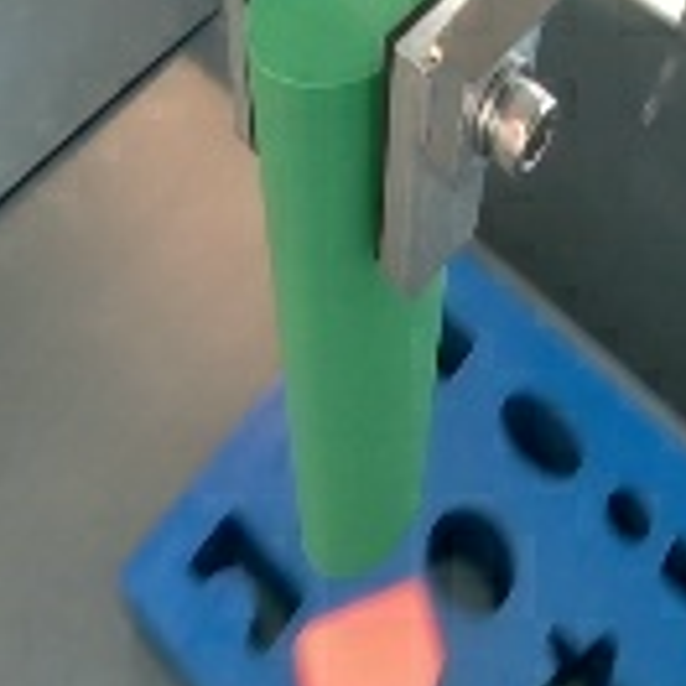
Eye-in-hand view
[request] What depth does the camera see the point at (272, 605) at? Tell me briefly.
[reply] Approximately 41.1 cm.
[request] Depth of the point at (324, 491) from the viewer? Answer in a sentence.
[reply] The camera is 20.5 cm from the point at (324, 491).
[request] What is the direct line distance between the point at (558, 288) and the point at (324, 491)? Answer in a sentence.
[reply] The distance is about 33.6 cm.
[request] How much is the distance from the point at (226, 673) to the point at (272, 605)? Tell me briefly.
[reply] About 5.1 cm.
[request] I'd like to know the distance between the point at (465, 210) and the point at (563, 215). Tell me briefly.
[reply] approx 36.9 cm
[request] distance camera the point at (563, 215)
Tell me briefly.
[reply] 48.5 cm, roughly.
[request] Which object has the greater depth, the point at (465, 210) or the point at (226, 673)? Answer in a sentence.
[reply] The point at (226, 673) is deeper.
